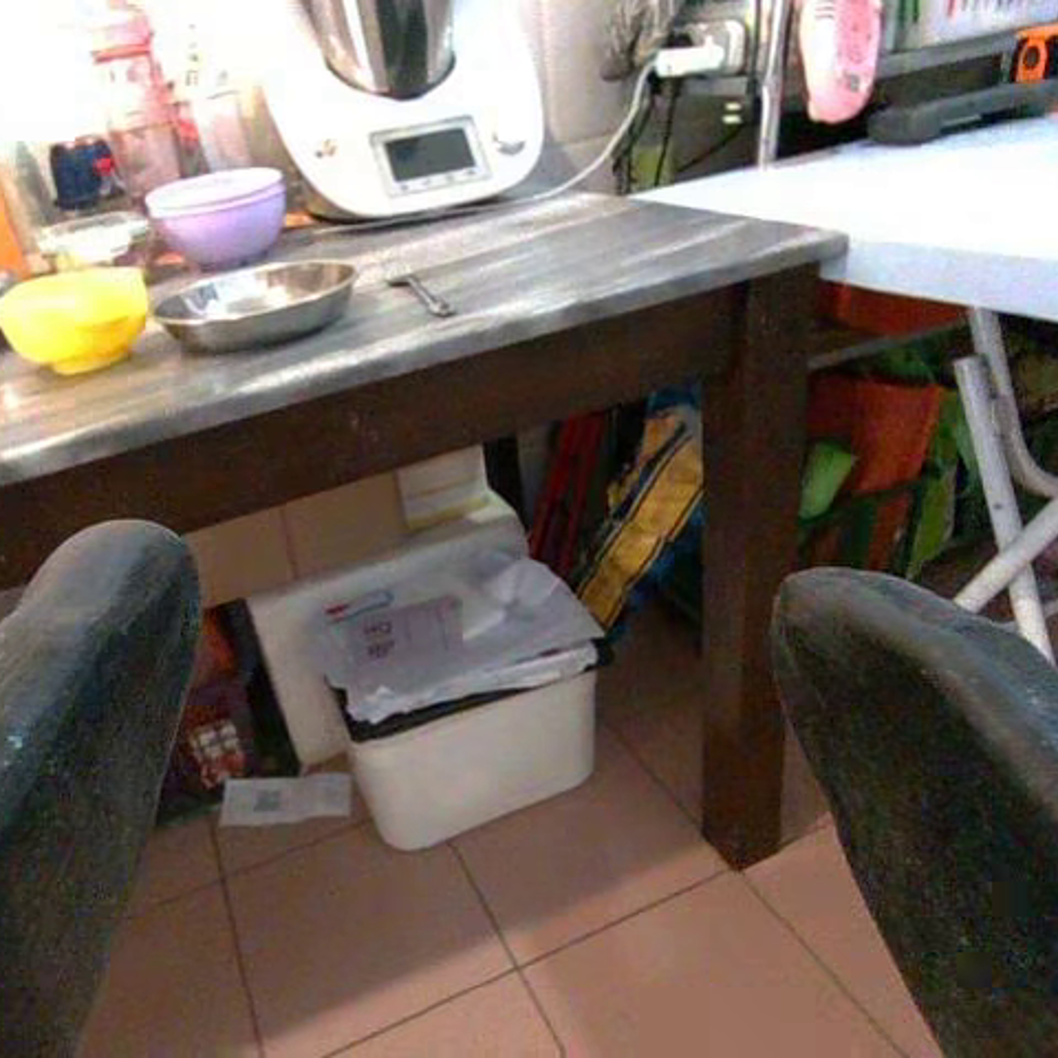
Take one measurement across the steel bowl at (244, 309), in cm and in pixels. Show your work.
Real size ≈ 13.2 cm
Opposite edges: (161, 326), (351, 288)
Size in the image = sqrt((351 - 161)^2 + (326 - 288)^2) = 194 px
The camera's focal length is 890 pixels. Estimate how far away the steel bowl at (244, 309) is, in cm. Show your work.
Distance from the camera = focal length * real size / size in the image = 890 * 13.2 / 194 = 60.6 cm
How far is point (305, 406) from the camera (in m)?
0.579
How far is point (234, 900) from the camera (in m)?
1.083
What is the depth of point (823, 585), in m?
0.093
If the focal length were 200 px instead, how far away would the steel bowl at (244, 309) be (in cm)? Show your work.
Distance from the camera = focal length * real size / size in the image = 200 * 13.2 / 194 = 13.6 cm
